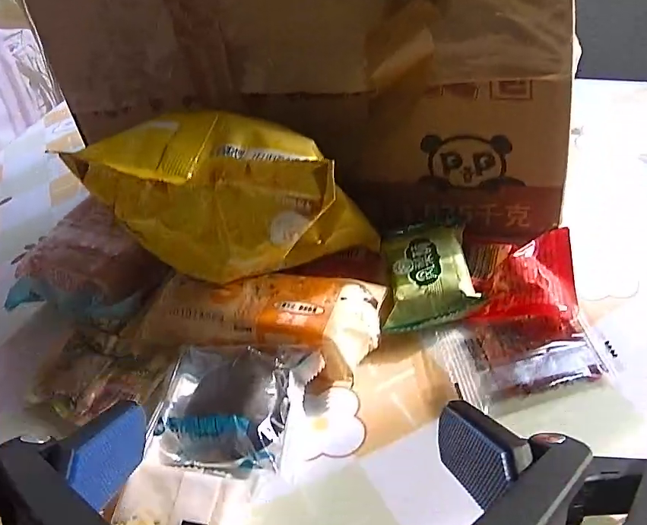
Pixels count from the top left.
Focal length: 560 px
The distance between the lens and the surface at <195, 319> is 26.7 cm.
Checking the surface at <549, 4> against the surface at <552, 148>, the one with less depth is the surface at <549, 4>.
The camera is separated from the surface at <156, 447> by 23.0 cm.
The picture puts the surface at <50, 352> at a depth of 30.8 cm.
Of the surface at <383, 315> and the surface at <249, 248>, the camera is closer to the surface at <249, 248>.
